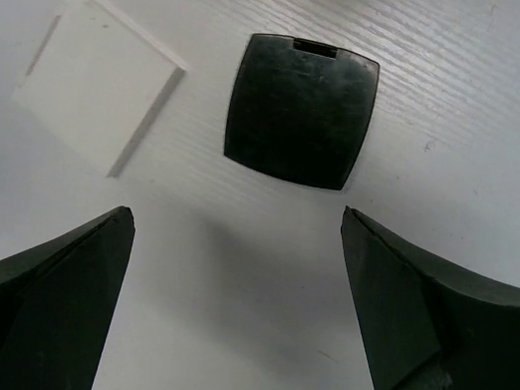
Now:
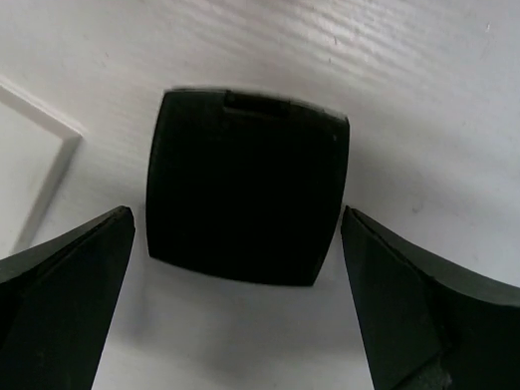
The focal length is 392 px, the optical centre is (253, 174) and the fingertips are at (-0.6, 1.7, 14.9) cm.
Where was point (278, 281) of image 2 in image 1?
[315, 183]
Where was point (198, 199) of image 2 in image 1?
[265, 114]
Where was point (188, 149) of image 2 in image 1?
[263, 75]
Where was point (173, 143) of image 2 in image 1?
[253, 70]
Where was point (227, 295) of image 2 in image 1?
[278, 189]
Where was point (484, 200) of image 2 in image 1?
[485, 145]
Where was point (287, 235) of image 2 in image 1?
[325, 147]
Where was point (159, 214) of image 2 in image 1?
[236, 126]
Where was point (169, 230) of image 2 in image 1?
[241, 137]
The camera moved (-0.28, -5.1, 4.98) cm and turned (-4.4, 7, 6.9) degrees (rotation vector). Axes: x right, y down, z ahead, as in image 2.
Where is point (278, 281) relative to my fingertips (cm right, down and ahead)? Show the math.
Same point in image 1: (315, 183)
Lens distortion: small
With the camera's turn undone = (315, 183) rotated by (4.4, -7, -6.9) degrees = (266, 148)
Parallax in y = 148 − 281 = -133 px
Pixels from centre = 148 − 174 = -26 px
Depth = (focal length × move down − pixels from centre × move ahead) ÷ parallax = (392 × (-5.1) − (-26) × 4.98) ÷ (-133) = (-1999.2 − (-129.48)) ÷ (-133) = -1869.72 ÷ (-133) = 14.1 cm
Right of the camera = (x − centre x) × depth ÷ focal length = (278 − 253) × 14.1 ÷ 392 = 0.9 cm
Down from the camera = (y − centre y) × depth ÷ focal length = (281 − 174) × 14.1 ÷ 392 = 3.8 cm
From the fingertips = (right, down, depth) − fingertips = (0.9, 3.8, 14.1) − (-0.6, 1.7, 14.9) = (1.5, 2.1, -0.8) cm
Between the fingers? yes
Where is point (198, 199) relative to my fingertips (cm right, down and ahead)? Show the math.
Same point in image 1: (265, 114)
Lens distortion: small
With the camera's turn undone = (265, 114) rotated by (4.4, -7, -6.9) degrees = (208, 84)
Parallax in y = 84 − 199 = -115 px
Pixels from centre = 84 − 174 = -90 px
Depth = (focal length × move down − pixels from centre × move ahead) ÷ parallax = (392 × (-5.1) − (-90) × 4.98) ÷ (-115) = (-1999.2 − (-448.2)) ÷ (-115) = -1551 ÷ (-115) = 13.5 cm
Right of the camera = (x − centre x) × depth ÷ focal length = (198 − 253) × 13.5 ÷ 392 = -1.9 cm
Down from the camera = (y − centre y) × depth ÷ focal length = (199 − 174) × 13.5 ÷ 392 = 0.9 cm
From the fingertips = (right, down, depth) − fingertips = (-1.9, 0.9, 13.5) − (-0.6, 1.7, 14.9) = (-1.3, -0.8, -1.4) cm
Between the fingers? maybe
